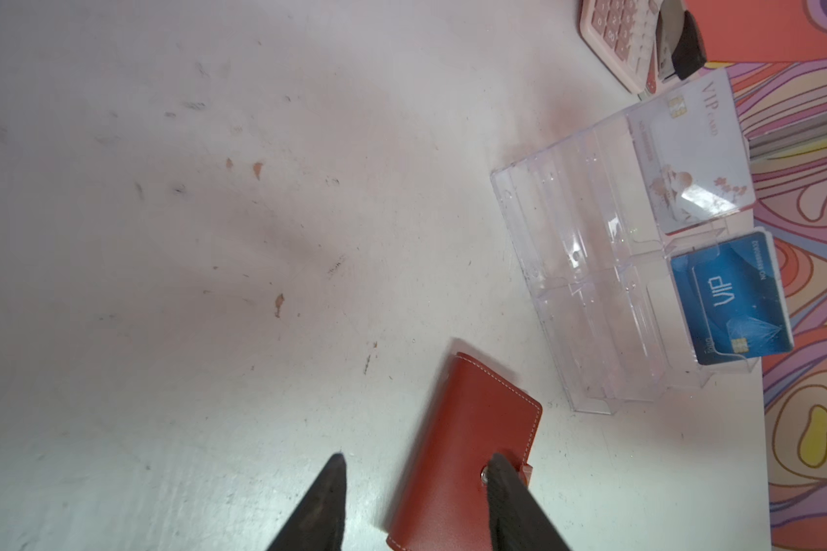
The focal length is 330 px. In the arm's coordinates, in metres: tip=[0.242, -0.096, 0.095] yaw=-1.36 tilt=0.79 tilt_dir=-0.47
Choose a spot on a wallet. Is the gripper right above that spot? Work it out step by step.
Wallet: pixel (484, 421)
Spot straight below the gripper: (322, 413)
Offset right in the picture ≈ 0.095 m
Offset up in the picture ≈ -0.013 m
Picture right, in the arm's axes = (cos(yaw), sin(yaw)) = (cos(-1.36), sin(-1.36)) = (0.209, -0.978)
Picture up, in the arm's axes = (-sin(yaw), cos(yaw)) = (0.978, 0.209)
Move = offset right * picture right + offset up * picture up = 0.095 * (0.209, -0.978) + (-0.013) * (0.978, 0.209) = (0.007, -0.096) m
Goal = tip + move = (0.242, -0.096) + (0.007, -0.096) = (0.249, -0.192) m
Length of the move = sqrt(0.007^2 + (-0.096)^2) = 0.096 m
Lined up (within 0.02 m)? 0.096 >= 0.02, so no
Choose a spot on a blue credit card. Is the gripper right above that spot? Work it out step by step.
Blue credit card: pixel (729, 286)
Spot straight below the gripper: (322, 413)
Offset right in the picture ≈ 0.261 m
Offset up in the picture ≈ 0.067 m
Picture right, in the arm's axes = (cos(yaw), sin(yaw)) = (cos(-1.36), sin(-1.36)) = (0.209, -0.978)
Picture up, in the arm's axes = (-sin(yaw), cos(yaw)) = (0.978, 0.209)
Move = offset right * picture right + offset up * picture up = 0.261 * (0.209, -0.978) + 0.067 * (0.978, 0.209) = (0.120, -0.241) m
Goal = tip + move = (0.242, -0.096) + (0.120, -0.241) = (0.362, -0.337) m
Length of the move = sqrt(0.120^2 + (-0.241)^2) = 0.269 m
Lined up (within 0.02 m)? 0.269 >= 0.02, so no
